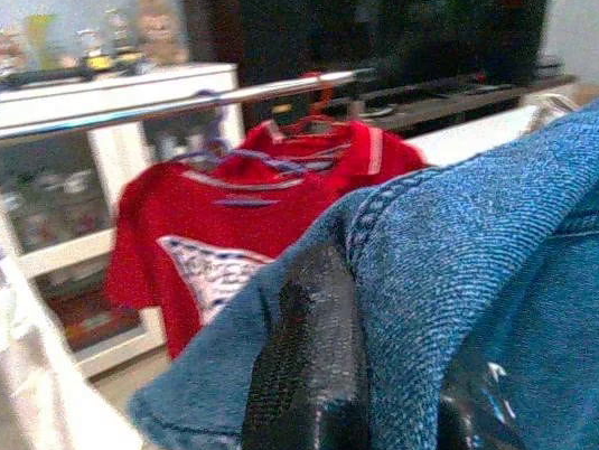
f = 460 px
At what distance from the camera does point (335, 299) appear?
Roughly 6.9 centimeters from the viewpoint.
Guess how far point (591, 262) is from the lens.
Point (591, 262) sits about 10.2 centimeters away.
camera to point (533, 230) distance pls
It's about 7.5 centimeters away.
So which is further, point (583, 290) or point (155, 293)?
Point (155, 293) sits farther back.
distance from camera to point (92, 76)?
The depth is 107.4 centimeters.
Tell me the distance from the viewpoint to point (451, 289).
6.5 centimeters, roughly.
Roughly how far is point (155, 293) from point (335, 299) in the actual scene?
Around 70.8 centimeters.
